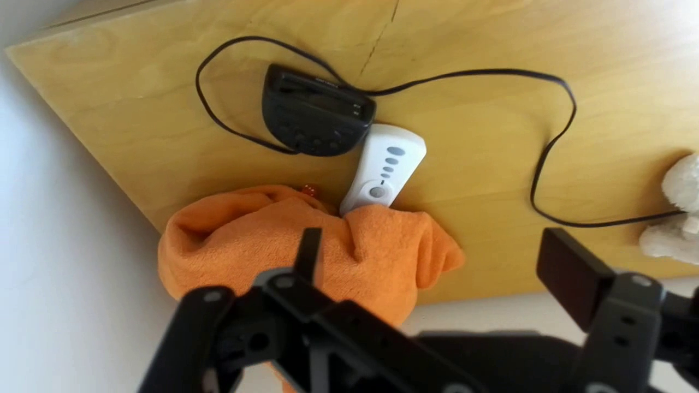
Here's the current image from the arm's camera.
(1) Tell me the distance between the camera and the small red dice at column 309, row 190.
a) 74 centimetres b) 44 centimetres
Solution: b
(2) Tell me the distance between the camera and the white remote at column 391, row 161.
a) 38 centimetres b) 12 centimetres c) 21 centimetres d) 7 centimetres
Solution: a
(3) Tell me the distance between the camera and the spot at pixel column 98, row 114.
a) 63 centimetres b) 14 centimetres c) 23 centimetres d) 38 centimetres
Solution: d
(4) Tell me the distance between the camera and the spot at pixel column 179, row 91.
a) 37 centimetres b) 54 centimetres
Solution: a
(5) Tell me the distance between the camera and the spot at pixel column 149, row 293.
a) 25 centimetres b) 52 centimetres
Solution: b
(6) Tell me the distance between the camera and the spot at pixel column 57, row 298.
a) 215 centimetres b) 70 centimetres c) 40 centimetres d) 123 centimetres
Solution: c
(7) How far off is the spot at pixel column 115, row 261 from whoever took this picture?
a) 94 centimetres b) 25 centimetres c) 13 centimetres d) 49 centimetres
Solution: d
